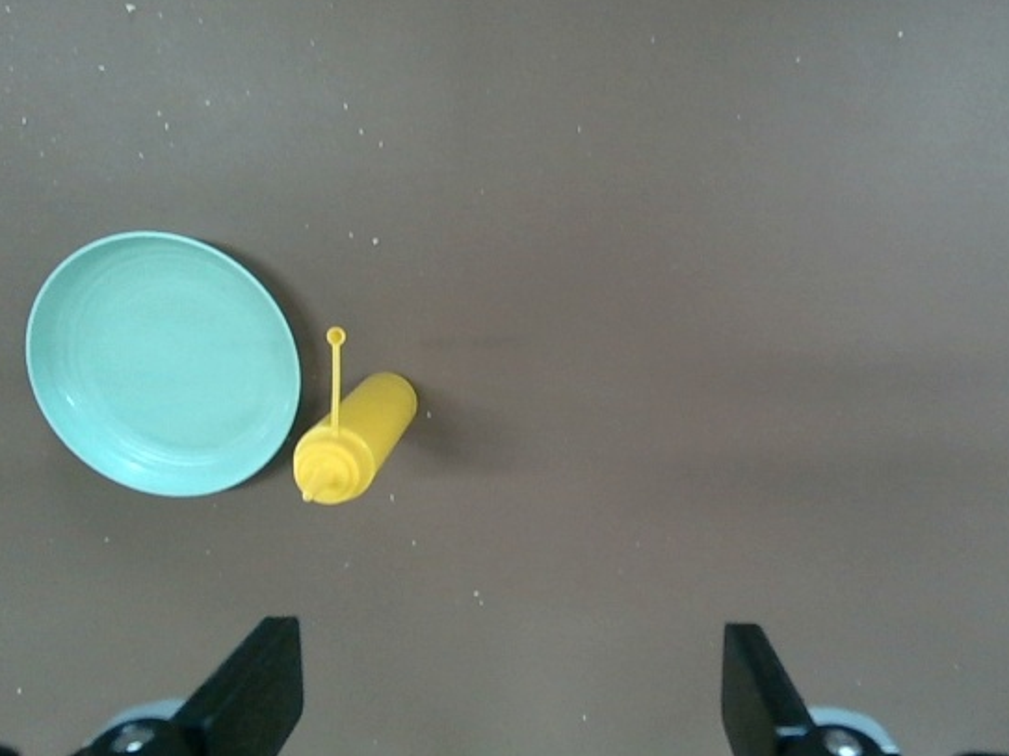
Question: Width of the plate please. In cm, please. Return JSON.
Answer: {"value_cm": 19.7}

Question: Looking at this photo, is the yellow squeeze bottle or the plate farther from where the picture was taken? Return JSON.
Answer: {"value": "plate"}

